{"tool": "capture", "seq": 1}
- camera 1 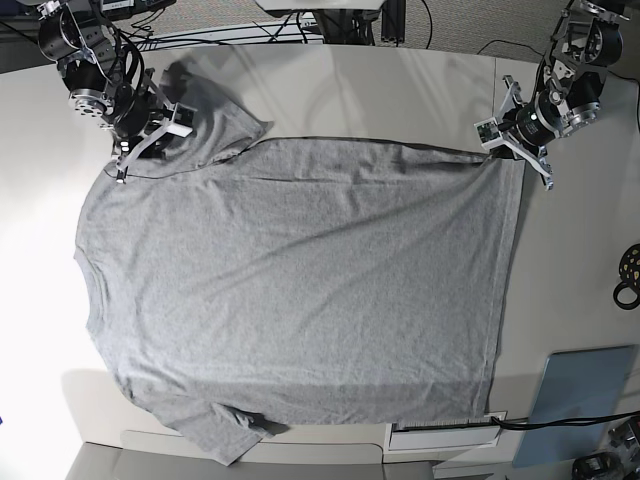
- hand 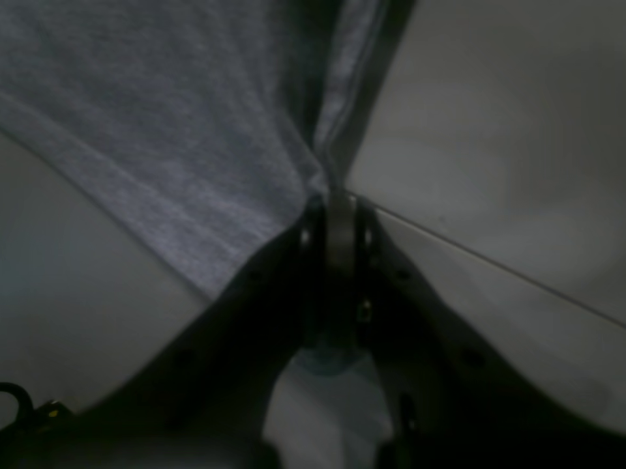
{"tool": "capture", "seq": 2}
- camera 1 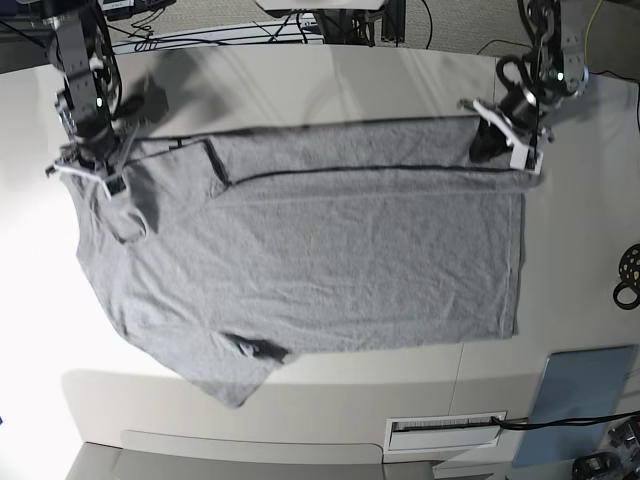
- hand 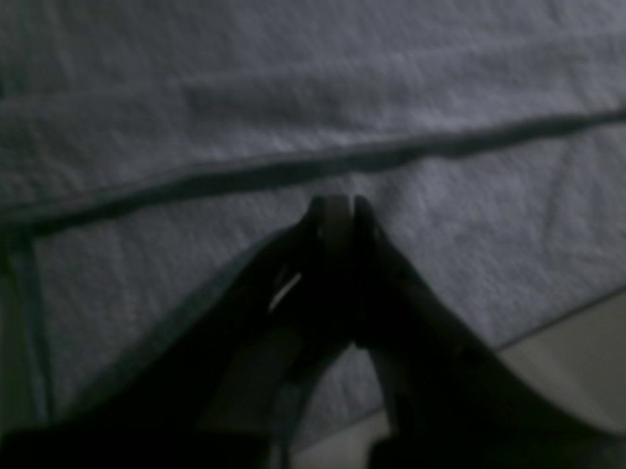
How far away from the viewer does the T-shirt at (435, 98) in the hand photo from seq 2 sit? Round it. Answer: 6 inches, roughly.
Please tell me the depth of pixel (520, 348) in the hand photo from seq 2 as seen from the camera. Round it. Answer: I'd say 5 inches.
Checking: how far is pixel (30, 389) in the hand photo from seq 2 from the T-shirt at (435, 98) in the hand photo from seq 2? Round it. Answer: Somewhere around 7 inches.
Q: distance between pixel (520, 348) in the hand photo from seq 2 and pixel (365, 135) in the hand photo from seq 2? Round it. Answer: Around 4 inches.
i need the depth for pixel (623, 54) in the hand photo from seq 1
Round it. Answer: Its depth is about 3 inches.
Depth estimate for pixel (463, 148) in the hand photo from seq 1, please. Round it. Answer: I'd say 4 inches.
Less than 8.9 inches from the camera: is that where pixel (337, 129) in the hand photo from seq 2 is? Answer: yep
